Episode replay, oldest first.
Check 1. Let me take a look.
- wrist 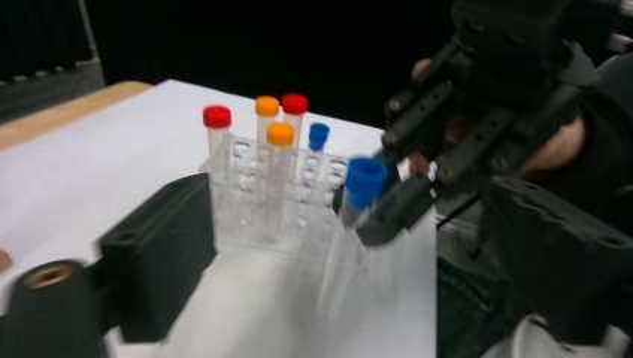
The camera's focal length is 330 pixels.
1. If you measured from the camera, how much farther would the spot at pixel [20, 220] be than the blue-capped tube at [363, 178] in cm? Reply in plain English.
The distance from the camera to the spot at pixel [20, 220] exceeds that to the blue-capped tube at [363, 178] by 16.3 centimeters.
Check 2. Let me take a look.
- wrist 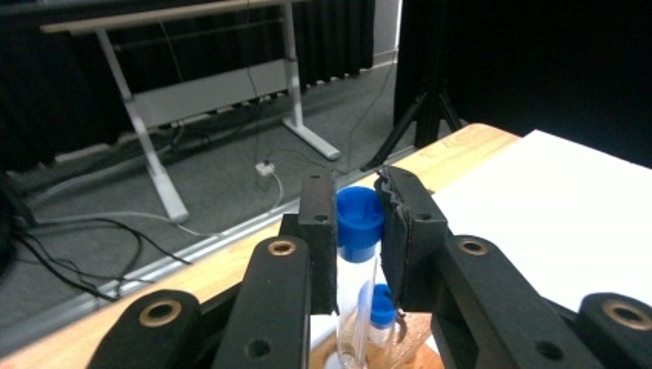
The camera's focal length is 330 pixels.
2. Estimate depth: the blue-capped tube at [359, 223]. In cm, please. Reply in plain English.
The estimated depth of the blue-capped tube at [359, 223] from the camera is 8.8 centimeters.
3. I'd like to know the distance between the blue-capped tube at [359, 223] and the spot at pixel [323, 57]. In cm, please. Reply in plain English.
The actual distance between the blue-capped tube at [359, 223] and the spot at pixel [323, 57] is close to 231.7 centimeters.
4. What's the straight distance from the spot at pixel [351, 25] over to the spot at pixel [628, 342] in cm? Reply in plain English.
The vector from the spot at pixel [351, 25] to the spot at pixel [628, 342] has a length of 245.2 centimeters.
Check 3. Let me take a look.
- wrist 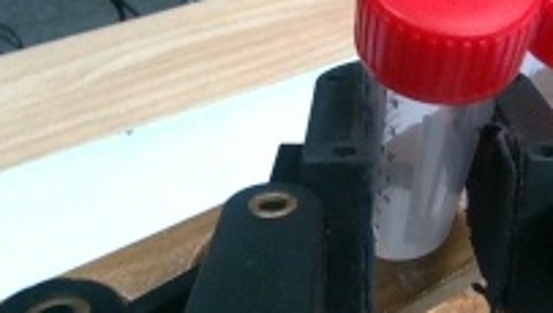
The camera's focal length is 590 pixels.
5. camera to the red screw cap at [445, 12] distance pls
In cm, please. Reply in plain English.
The camera's distance to the red screw cap at [445, 12] comes out to 5.7 centimeters.
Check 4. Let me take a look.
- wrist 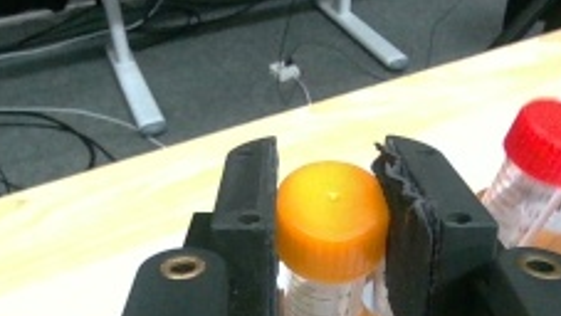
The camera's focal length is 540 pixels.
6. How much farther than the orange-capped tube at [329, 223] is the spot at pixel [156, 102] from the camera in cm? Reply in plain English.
Compared with the orange-capped tube at [329, 223], the spot at pixel [156, 102] is farther from the lens by 138.5 centimeters.
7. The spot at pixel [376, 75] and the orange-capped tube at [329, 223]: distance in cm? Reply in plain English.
A string stretched from the spot at pixel [376, 75] to the orange-capped tube at [329, 223] would measure 151.7 centimeters.
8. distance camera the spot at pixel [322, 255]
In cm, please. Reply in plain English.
Looking through the camera, the spot at pixel [322, 255] is about 9.0 centimeters away.
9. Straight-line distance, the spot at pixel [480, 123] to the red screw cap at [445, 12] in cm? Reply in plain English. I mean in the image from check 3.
The vector from the spot at pixel [480, 123] to the red screw cap at [445, 12] has a length of 2.4 centimeters.
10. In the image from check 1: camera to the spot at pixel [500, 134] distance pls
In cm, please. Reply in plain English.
The camera is separated from the spot at pixel [500, 134] by 14.9 centimeters.
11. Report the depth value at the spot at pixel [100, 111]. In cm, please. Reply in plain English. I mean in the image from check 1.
Measured from the camera, the spot at pixel [100, 111] is 48.3 centimeters away.
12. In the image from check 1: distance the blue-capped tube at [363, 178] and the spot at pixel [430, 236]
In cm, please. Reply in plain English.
Measured in 3D, the distance from the blue-capped tube at [363, 178] to the spot at pixel [430, 236] is 24.7 centimeters.
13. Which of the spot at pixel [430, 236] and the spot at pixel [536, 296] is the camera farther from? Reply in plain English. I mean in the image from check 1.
As for the spot at pixel [430, 236] and the spot at pixel [536, 296], the farther away is the spot at pixel [430, 236].
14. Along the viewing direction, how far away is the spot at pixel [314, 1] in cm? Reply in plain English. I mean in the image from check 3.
Relative to the camera, the spot at pixel [314, 1] sits at a depth of 32.1 centimeters.
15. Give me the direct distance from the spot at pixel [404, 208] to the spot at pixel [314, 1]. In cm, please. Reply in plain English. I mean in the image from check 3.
Going straight from the spot at pixel [404, 208] to the spot at pixel [314, 1] covers 25.4 centimeters.
